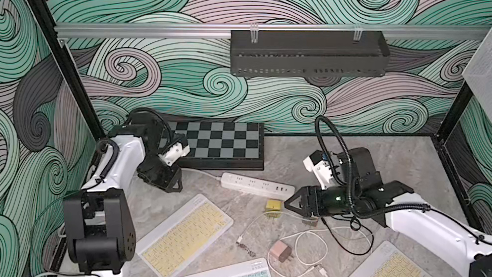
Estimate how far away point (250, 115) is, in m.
1.209
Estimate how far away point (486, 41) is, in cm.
90.8
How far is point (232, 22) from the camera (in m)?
0.976
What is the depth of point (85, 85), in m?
1.128
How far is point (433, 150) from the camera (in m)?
1.216
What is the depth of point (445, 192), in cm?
109.5
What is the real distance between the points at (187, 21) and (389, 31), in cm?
54.1
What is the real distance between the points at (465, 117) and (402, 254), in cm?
52.4
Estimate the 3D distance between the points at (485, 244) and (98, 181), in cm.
59.4
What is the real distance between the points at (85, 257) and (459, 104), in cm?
113.9
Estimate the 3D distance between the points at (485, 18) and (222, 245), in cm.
93.0
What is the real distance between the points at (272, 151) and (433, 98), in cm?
55.1
